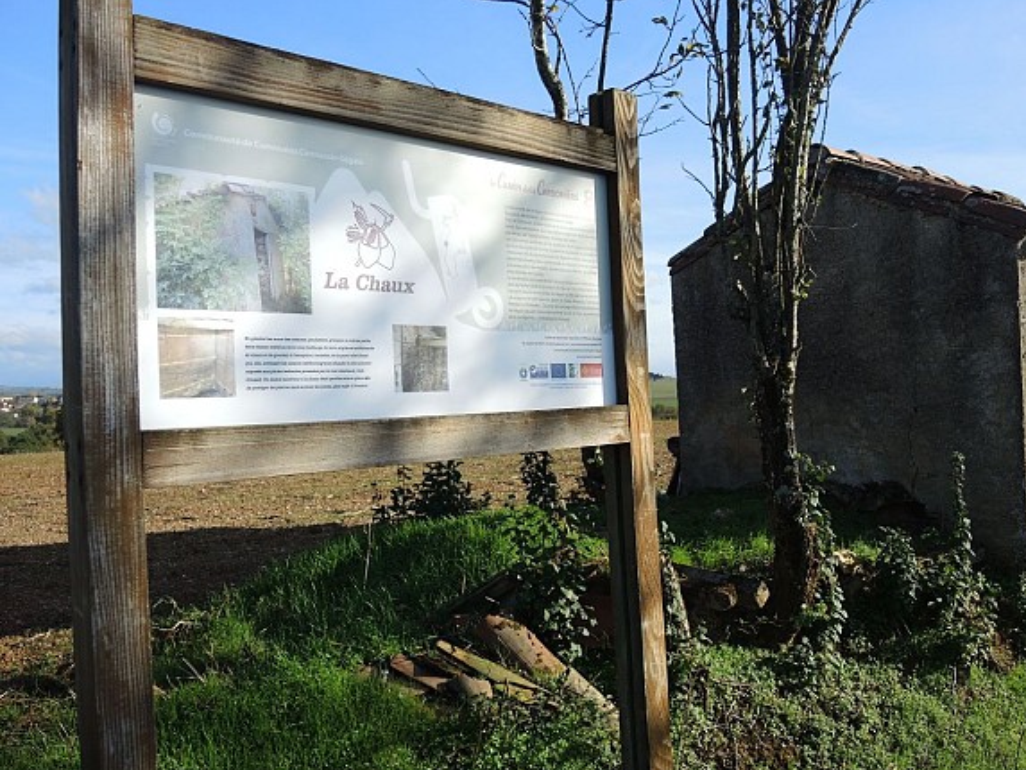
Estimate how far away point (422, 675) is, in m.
4.48
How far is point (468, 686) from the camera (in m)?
4.31
